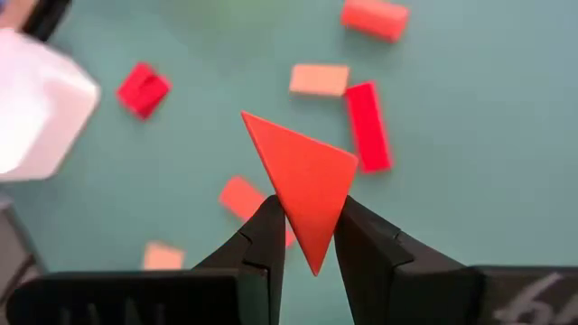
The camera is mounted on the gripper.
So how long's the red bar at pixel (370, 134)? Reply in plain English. The actual length of the red bar at pixel (370, 134) is close to 88 mm.
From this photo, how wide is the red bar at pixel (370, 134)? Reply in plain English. Measured across, the red bar at pixel (370, 134) comes to 31 mm.
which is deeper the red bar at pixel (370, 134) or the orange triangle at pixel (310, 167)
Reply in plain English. In this photo, of the red bar at pixel (370, 134) and the orange triangle at pixel (310, 167), the more distant one is the red bar.
